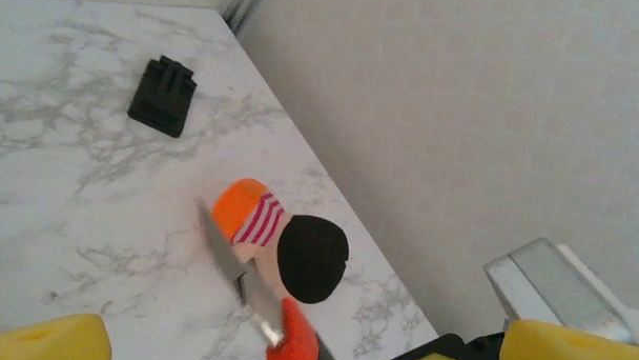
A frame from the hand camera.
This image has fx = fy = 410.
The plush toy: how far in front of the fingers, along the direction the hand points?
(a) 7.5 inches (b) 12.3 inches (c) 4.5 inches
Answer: (b)
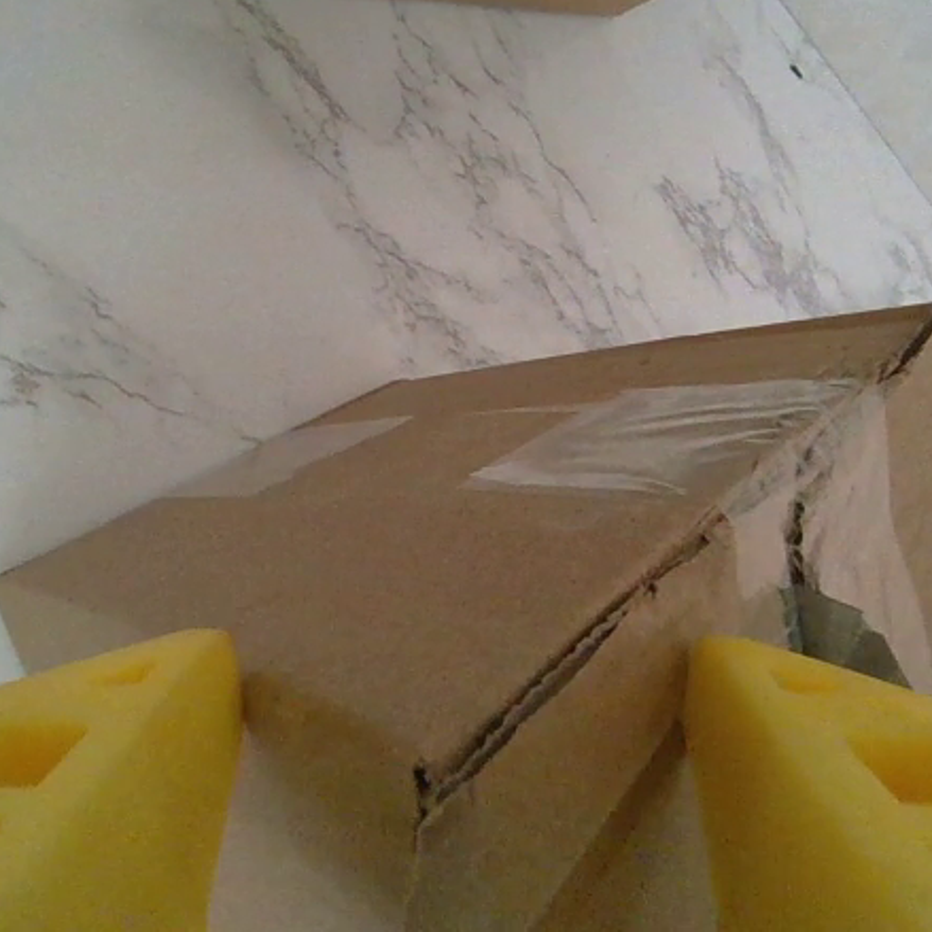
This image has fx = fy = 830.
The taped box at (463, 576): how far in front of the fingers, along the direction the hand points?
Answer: 0.4 inches
